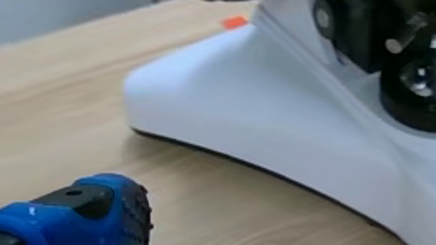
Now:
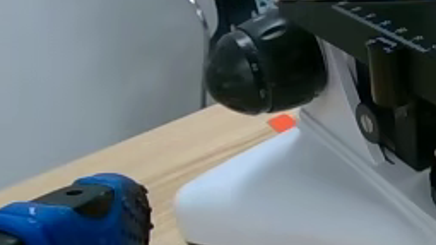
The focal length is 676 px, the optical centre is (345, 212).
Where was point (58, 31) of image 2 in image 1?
out of view
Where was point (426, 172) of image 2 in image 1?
[376, 75]
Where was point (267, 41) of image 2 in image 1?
out of view
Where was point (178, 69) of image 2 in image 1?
out of view
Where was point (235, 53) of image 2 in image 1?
out of view
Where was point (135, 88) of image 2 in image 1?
out of view
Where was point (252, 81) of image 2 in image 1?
out of view
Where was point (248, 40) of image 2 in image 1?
out of view
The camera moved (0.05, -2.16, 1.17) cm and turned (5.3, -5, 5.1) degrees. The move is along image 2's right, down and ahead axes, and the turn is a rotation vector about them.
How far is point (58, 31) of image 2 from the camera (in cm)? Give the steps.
Match in image 1: out of view, so can't triangulate
Depth by eye: about 134.3 cm
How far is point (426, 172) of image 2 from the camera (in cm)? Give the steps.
Match in image 1: (376, 75)
Lens distortion: small
Corrected for the turn = (376, 75) rotated by (-5.3, 5, -5.1) degrees = (425, 134)
Disparity in y = 134 - 172 = -38 px
Pixels from centre = 134 - 212 = -78 px
Depth = (focal length * move down - pixels from centre * move ahead) / disparity = (676 * (-2.16) - (-78) * 1.17) / (-38) = (-1460.16 - (-91.26)) / (-38) = -1368.9 / (-38) = 36.0 cm
